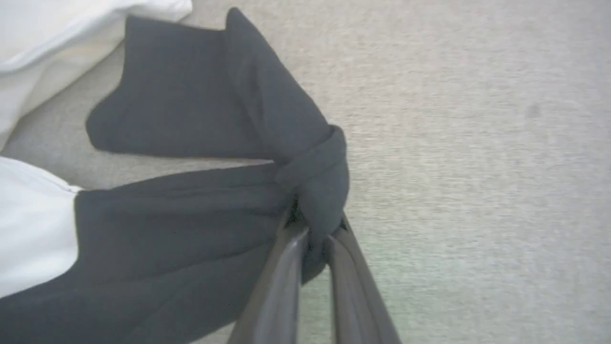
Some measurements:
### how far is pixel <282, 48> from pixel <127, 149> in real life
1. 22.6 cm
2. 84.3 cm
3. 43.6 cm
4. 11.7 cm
4. 11.7 cm

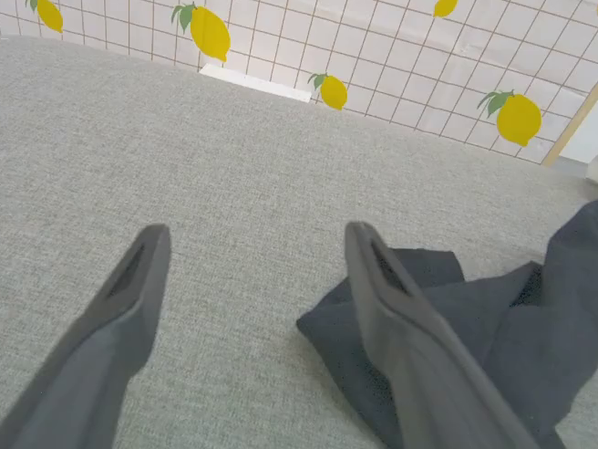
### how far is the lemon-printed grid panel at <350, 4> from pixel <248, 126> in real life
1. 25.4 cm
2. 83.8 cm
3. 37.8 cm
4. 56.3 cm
4. 56.3 cm

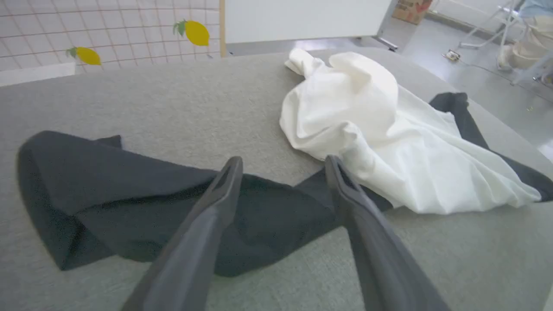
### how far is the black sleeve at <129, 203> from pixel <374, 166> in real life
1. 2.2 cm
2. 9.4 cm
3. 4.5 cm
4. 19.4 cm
4. 19.4 cm

